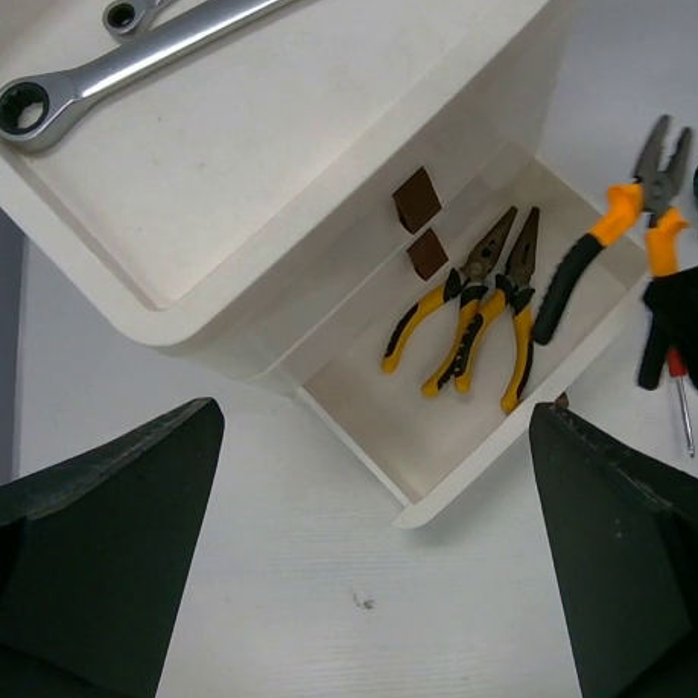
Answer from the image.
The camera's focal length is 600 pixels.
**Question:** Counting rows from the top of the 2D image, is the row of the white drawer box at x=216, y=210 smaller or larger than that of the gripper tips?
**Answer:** smaller

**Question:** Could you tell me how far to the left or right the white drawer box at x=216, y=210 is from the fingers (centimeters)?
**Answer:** left by 7.2 centimeters

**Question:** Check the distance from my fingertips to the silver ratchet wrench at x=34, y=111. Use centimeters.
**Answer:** 23.9 centimeters

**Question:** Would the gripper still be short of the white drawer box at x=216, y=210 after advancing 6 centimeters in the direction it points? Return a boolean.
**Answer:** true

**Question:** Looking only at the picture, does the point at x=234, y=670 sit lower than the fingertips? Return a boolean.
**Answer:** true

